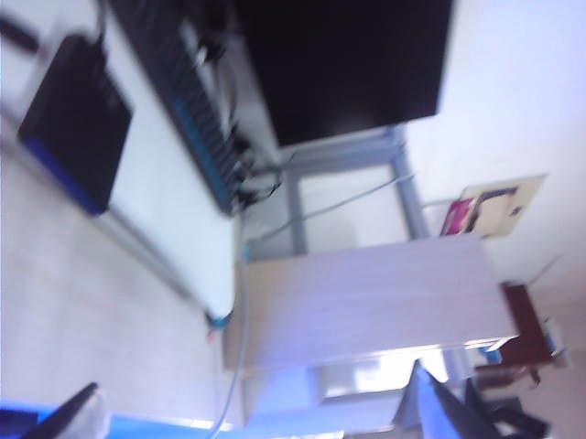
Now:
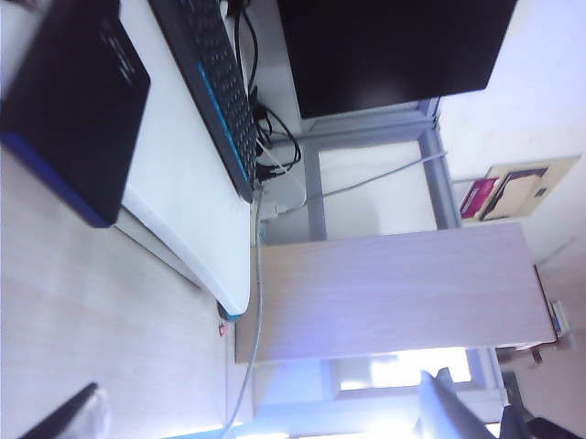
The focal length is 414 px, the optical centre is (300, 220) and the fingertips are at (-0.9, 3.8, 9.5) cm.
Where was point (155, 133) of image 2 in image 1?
[138, 154]
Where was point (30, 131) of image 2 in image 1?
[44, 137]
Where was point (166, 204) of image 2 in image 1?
[150, 208]
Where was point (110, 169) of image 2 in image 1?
[102, 171]
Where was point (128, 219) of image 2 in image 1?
[118, 221]
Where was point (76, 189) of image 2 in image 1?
[77, 180]
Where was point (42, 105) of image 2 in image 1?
[52, 121]
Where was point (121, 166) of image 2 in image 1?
[110, 170]
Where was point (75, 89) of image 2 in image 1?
[74, 114]
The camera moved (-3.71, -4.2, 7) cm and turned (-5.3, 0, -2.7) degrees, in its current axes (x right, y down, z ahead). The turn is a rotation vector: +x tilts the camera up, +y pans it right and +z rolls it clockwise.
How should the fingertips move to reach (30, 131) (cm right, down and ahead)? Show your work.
Same point in image 1: (44, 137)
Lens distortion: small
Corrected for the turn = (44, 137) rotated by (5.3, 0, 2.7) degrees = (43, 84)
Disparity in y = 84 - 131 = -47 px
Pixels from centre = 84 - 220 = -136 px
Depth = (focal length * move down - pixels from centre * move ahead) / disparity = (414 * (-4.2) - (-136) * 7) / (-47) = (-1738.8 - (-952)) / (-47) = -786.8 / (-47) = 16.7 cm
Right of the camera = (x - centre x) * depth / focal length = (30 - 300) * 16.7 / 414 = -10.9 cm
Down from the camera = (y - centre y) * depth / focal length = (131 - 220) * 16.7 / 414 = -3.6 cm
From the fingertips = (right, down, depth) - fingertips = (-10.9, -3.6, 16.7) - (-0.9, 3.8, 9.5) = (-10.0, -7.4, 7.2) cm
Would closing now pinch that exact spot? no
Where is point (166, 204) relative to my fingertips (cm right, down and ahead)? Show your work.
Same point in image 1: (150, 208)
Lens distortion: small
Corrected for the turn = (150, 208) rotated by (5.3, 0, 2.7) degrees = (150, 162)
Disparity in y = 162 - 204 = -42 px
Pixels from centre = 162 - 220 = -58 px
Depth = (focal length * move down - pixels from centre * move ahead) / disparity = (414 * (-4.2) - (-58) * 7) / (-42) = (-1738.8 - (-406)) / (-42) = -1332.8 / (-42) = 31.7 cm
Right of the camera = (x - centre x) * depth / focal length = (166 - 300) * 31.7 / 414 = -10.3 cm
Down from the camera = (y - centre y) * depth / focal length = (204 - 220) * 31.7 / 414 = -1.2 cm
From the fingertips = (right, down, depth) - fingertips = (-10.3, -1.2, 31.7) - (-0.9, 3.8, 9.5) = (-9.4, -5.0, 22.2) cm
Would closing now pinch that exact spot? no
